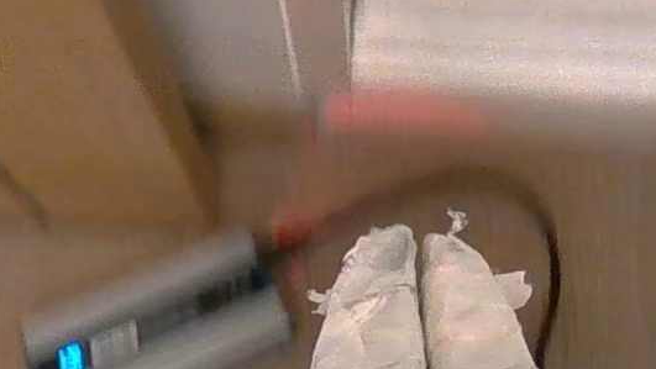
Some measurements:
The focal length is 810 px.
<question>What's the range from the camera to the point at (594, 293)?
A. 30.3 centimeters
B. 71.0 centimeters
C. 46.4 centimeters</question>
<answer>B.</answer>
<question>Between the point at (378, 69) and the point at (105, 109), how far is it?
A. 111.1 centimeters
B. 27.7 centimeters
C. 69.9 centimeters
D. 44.0 centimeters</question>
<answer>B.</answer>
<question>Kindly provide the distance between the point at (14, 226) and the point at (534, 237).
A. 462.8 centimeters
B. 218.9 centimeters
C. 48.9 centimeters
D. 103.5 centimeters</question>
<answer>C.</answer>
<question>Out of the point at (105, 109) and the point at (534, 237), which one is the farther away?
A. the point at (105, 109)
B. the point at (534, 237)</question>
<answer>B.</answer>
<question>distance camera the point at (14, 226)
A. 76.5 centimeters
B. 120.8 centimeters</question>
<answer>A.</answer>
<question>Estimate, in the real 3D scene, the distance from the point at (629, 128) to the point at (594, 293).
A. 10.6 centimeters
B. 16.6 centimeters</question>
<answer>B.</answer>
<question>Give me the depth of the point at (629, 128).
A. 53.7 centimeters
B. 76.8 centimeters</question>
<answer>B.</answer>
